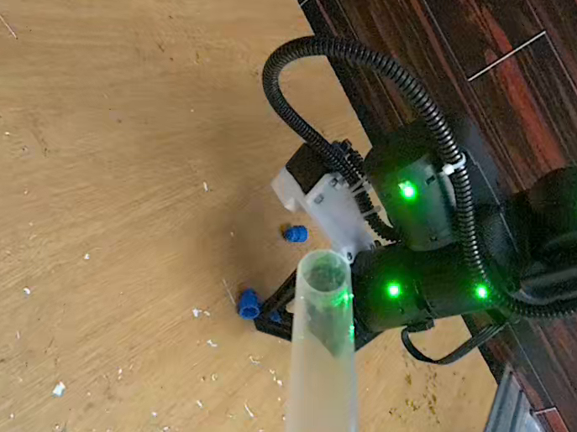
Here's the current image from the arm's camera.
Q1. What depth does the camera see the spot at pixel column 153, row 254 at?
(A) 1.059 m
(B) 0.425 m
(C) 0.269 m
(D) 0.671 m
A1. B

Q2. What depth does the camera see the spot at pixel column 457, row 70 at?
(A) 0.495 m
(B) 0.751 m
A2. B

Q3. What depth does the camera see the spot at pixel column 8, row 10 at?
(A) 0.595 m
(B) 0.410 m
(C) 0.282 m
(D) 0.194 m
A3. B

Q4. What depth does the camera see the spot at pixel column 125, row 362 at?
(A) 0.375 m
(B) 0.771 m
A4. A

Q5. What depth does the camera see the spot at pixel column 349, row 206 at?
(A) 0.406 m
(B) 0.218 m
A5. A

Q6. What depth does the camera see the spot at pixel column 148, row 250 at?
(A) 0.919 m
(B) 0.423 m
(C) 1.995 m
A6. B

